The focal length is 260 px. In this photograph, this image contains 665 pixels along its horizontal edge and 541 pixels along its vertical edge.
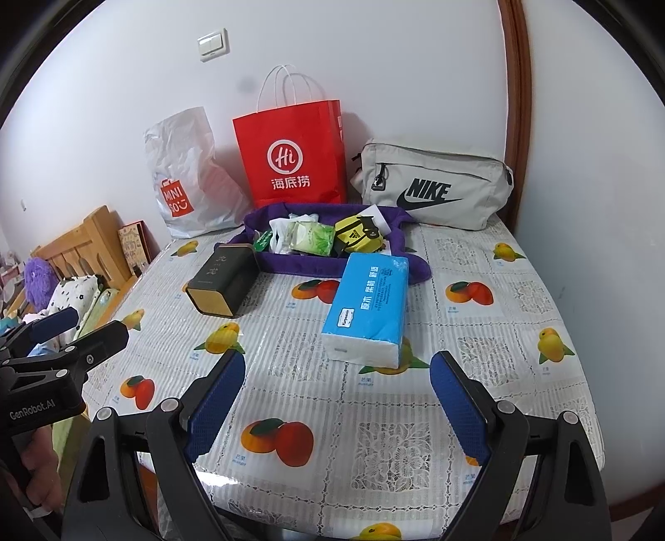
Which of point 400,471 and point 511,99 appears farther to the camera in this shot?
point 511,99

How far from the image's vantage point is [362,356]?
0.954 feet

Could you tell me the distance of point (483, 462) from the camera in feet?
0.173

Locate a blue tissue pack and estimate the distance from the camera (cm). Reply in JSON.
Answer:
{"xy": [368, 306], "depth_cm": 29.7}

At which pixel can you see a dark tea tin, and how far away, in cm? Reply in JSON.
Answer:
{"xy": [222, 281], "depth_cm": 35.8}

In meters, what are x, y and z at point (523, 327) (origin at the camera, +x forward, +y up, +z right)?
(0.307, -0.067, 0.277)

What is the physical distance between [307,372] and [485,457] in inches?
10.48

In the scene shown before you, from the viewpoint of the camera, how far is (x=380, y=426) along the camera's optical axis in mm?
240

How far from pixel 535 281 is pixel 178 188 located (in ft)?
2.562

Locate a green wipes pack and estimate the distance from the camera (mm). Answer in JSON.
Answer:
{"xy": [314, 238], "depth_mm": 446}

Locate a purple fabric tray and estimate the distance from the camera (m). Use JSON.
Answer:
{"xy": [304, 264], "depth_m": 0.431}

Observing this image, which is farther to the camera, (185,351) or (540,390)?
(185,351)

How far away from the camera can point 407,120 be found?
1.809ft

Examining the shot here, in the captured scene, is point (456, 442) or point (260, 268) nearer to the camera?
point (456, 442)

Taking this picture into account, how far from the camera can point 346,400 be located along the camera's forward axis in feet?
0.883

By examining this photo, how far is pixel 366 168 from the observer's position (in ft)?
1.811

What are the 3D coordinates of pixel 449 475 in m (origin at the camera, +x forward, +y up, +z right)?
(0.184, -0.192, 0.112)

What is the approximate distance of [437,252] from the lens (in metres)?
0.455

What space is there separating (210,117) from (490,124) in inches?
30.87

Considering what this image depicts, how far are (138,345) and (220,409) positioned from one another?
41.7cm

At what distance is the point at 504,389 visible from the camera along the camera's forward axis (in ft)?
0.800

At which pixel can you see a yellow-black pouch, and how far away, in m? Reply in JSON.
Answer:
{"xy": [360, 235], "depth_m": 0.461}
